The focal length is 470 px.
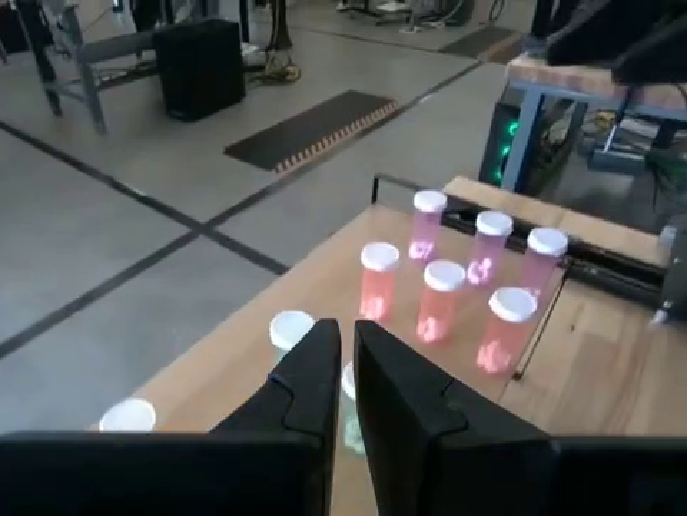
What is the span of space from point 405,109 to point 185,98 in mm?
1599

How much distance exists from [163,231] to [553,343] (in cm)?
194.4

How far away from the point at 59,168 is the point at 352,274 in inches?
111.62

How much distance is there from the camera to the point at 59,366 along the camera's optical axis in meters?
1.48

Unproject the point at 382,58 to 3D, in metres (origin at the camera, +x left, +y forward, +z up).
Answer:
(-0.370, 4.486, 1.915)

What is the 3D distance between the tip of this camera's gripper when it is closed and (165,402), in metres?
0.23

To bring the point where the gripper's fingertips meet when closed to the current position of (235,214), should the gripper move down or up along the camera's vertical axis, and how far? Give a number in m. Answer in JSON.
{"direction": "up", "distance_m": 0.237}

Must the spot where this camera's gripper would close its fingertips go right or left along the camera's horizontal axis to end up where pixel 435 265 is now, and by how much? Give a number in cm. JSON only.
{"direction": "right", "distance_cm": 6.1}

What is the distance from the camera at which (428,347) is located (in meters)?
0.34

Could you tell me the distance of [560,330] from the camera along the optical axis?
57.4 centimetres

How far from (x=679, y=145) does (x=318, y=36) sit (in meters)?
3.71

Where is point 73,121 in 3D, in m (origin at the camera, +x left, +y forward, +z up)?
(1.922, 3.160, 0.974)

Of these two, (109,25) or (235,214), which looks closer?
(235,214)

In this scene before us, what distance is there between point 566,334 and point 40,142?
3.35m

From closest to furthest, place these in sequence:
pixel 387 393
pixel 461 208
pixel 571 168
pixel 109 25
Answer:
pixel 387 393
pixel 461 208
pixel 571 168
pixel 109 25

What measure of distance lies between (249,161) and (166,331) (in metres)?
1.41

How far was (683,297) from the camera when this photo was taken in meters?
0.59

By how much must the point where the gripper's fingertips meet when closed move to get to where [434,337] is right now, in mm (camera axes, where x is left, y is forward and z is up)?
(-63, 233, -38)

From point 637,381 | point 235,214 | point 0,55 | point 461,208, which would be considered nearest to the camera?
point 637,381

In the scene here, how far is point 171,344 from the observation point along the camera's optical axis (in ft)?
5.20

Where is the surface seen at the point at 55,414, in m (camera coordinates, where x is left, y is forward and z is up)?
(0.879, 1.340, -0.478)

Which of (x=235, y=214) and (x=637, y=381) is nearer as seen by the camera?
(x=637, y=381)

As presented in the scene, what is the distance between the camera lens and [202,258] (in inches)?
77.96

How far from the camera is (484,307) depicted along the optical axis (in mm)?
377

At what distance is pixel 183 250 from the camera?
202.4cm

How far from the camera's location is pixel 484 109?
3.52 m

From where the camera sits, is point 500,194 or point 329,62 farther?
point 329,62
